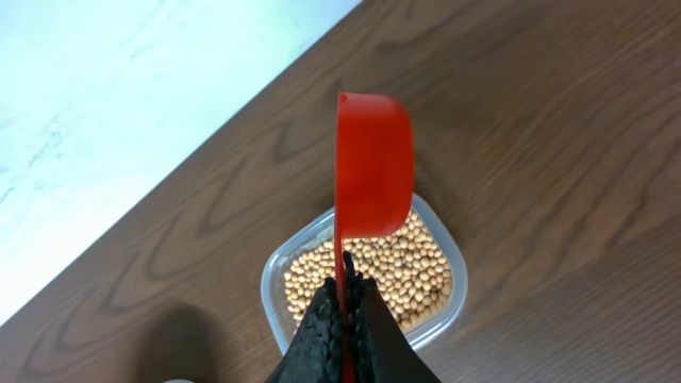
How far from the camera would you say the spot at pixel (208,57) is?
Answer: approximately 0.365m
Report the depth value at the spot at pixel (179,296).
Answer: approximately 0.427m
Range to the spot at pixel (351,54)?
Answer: approximately 0.400m
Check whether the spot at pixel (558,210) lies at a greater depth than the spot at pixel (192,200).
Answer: no
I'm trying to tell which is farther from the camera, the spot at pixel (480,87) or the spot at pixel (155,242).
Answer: the spot at pixel (155,242)
